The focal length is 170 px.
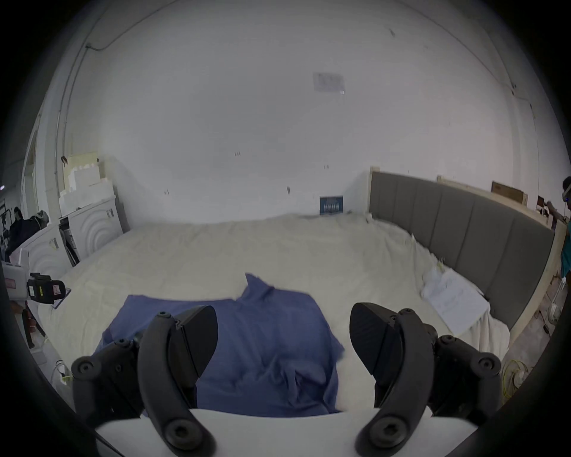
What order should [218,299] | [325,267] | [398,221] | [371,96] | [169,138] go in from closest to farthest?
[218,299]
[325,267]
[398,221]
[371,96]
[169,138]

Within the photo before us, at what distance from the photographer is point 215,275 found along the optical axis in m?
0.56

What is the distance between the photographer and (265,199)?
3.921ft

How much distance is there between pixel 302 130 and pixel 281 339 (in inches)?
45.83

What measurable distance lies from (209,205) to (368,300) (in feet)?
3.90

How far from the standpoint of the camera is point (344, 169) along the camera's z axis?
1133mm

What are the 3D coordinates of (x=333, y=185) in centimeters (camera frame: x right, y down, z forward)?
(34.6, -31.9, 117.4)

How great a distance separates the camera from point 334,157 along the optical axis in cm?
110.3

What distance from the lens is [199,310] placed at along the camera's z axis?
87 millimetres

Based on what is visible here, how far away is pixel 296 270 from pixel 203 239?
0.58m

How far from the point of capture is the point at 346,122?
100.5 centimetres

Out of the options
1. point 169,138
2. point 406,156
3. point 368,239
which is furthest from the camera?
point 406,156

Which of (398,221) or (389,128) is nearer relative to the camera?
(398,221)

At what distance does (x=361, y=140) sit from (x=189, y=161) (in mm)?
1278

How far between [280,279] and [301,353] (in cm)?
26.8

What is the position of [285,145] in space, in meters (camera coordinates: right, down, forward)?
(-0.006, -0.567, 1.067)

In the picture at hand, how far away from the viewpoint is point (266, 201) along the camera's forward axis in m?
1.20

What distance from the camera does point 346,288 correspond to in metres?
0.47

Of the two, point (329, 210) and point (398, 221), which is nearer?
point (398, 221)

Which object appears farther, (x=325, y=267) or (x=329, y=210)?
(x=329, y=210)

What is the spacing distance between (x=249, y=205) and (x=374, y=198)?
0.88 meters

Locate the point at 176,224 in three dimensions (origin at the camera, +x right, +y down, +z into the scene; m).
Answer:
(-0.868, -0.038, 1.166)

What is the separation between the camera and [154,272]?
552 mm
